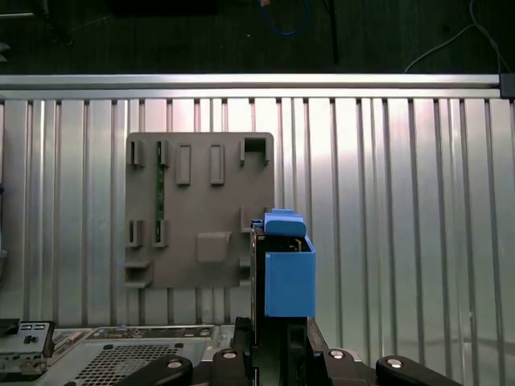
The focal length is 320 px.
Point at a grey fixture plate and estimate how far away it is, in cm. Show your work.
Location: (202, 209)
Edges: (199, 132), (199, 287)
Apparent size = 287 - 132 = 155 px
Real size ≈ 21.6 cm
Distance from the camera = focal length · real size / apparent size = 320 · 21.6 / 155 = 44.6 cm
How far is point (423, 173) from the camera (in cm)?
46.7
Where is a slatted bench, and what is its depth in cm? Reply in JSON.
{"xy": [402, 242], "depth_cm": 46.1}
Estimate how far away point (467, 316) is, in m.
0.460
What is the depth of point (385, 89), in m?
0.470
